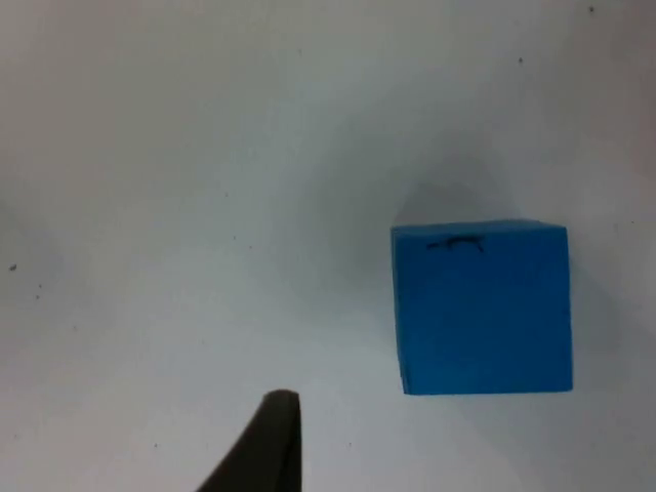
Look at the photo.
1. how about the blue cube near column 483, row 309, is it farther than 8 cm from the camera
yep
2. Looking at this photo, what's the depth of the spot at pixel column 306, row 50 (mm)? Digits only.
229
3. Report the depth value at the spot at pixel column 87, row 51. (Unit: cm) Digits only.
23.5
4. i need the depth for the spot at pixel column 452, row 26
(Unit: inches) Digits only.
8.9
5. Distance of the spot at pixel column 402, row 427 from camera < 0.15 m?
nope
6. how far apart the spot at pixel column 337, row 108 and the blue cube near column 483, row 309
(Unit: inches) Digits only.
3.7
